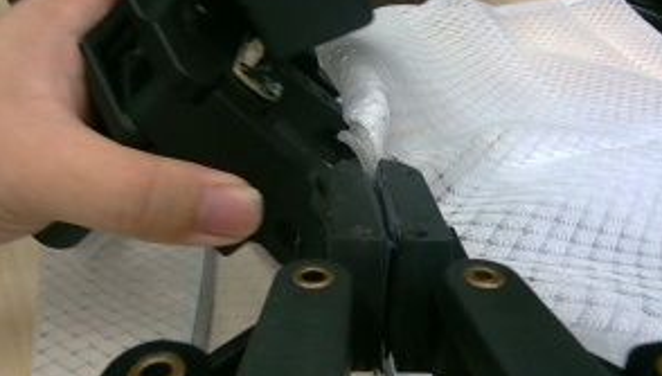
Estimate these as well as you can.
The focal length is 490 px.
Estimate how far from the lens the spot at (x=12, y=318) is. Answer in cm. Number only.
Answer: 20.9
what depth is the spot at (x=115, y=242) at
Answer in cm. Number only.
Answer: 23.1
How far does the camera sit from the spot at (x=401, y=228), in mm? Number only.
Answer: 82
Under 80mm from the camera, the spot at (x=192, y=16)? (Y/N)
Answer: N.
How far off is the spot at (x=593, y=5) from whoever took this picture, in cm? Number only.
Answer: 39.9
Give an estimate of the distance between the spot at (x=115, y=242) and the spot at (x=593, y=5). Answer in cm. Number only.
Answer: 40.2
